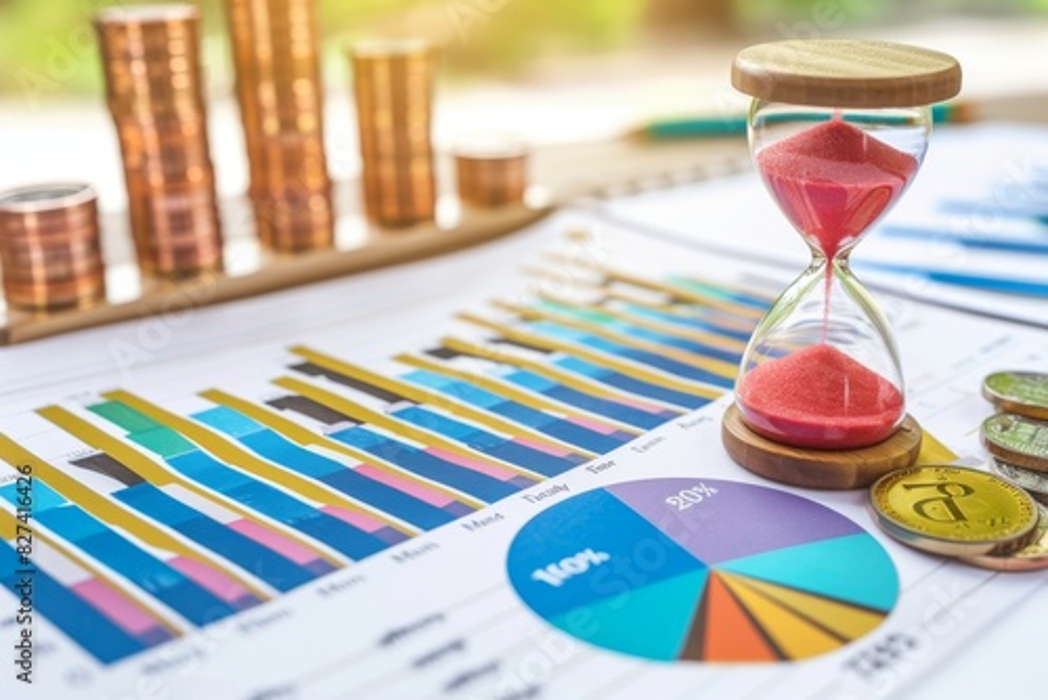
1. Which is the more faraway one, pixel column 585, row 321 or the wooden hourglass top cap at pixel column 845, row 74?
Pixel column 585, row 321 is the farther one.
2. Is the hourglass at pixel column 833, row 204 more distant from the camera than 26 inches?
No
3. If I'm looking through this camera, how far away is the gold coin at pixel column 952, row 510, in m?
The depth is 0.341 metres.
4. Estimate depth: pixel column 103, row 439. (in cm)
About 38.1 centimetres.
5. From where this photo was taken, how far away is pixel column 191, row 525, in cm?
Maybe 34.5 centimetres.
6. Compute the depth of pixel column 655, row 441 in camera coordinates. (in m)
Depth: 0.378 metres.
